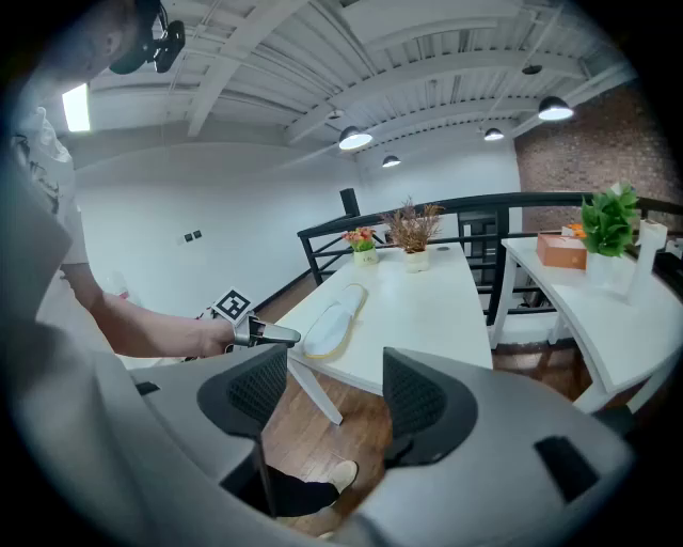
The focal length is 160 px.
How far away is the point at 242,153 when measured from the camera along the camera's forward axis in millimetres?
2124

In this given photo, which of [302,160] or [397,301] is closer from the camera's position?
[397,301]

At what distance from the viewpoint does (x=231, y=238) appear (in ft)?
6.968

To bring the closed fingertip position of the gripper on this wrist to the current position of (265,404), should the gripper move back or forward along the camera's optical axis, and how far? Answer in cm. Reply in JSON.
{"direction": "back", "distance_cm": 3.7}

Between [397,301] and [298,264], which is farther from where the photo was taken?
[298,264]

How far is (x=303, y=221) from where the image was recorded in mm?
3335

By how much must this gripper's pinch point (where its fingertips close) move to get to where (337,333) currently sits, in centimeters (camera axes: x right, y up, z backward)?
(-0.3, -12.3, -32.4)

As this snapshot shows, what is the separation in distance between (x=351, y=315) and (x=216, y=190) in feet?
8.798

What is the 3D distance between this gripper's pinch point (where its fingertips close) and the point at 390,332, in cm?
31.7

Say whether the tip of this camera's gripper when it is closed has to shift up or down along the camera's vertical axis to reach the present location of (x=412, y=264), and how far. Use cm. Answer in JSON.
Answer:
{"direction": "up", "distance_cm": 7.7}

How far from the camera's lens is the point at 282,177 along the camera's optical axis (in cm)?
284.0

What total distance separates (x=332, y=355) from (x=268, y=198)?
3.010 meters

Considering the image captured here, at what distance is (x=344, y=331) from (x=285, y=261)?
2757mm

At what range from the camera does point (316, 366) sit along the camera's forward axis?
371mm

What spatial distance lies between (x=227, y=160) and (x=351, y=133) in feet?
6.429

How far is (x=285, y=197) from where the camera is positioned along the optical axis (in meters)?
2.936

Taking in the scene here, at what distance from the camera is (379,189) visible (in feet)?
17.848

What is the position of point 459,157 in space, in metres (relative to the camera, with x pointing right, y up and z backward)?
(3.703, 3.552, -3.775)

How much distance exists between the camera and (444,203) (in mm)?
670

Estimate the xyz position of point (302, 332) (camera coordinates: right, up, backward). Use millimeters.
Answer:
(-120, -192, -473)

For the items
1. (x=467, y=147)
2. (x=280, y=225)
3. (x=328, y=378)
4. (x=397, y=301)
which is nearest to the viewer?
(x=397, y=301)

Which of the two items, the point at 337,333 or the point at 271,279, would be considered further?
the point at 271,279

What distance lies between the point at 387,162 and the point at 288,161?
2.967 meters

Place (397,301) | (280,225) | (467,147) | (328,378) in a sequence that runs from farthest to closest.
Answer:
(467,147) → (280,225) → (328,378) → (397,301)

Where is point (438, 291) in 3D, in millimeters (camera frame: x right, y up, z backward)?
(307, -65, -466)

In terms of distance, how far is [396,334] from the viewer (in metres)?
0.366

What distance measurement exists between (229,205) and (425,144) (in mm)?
5839
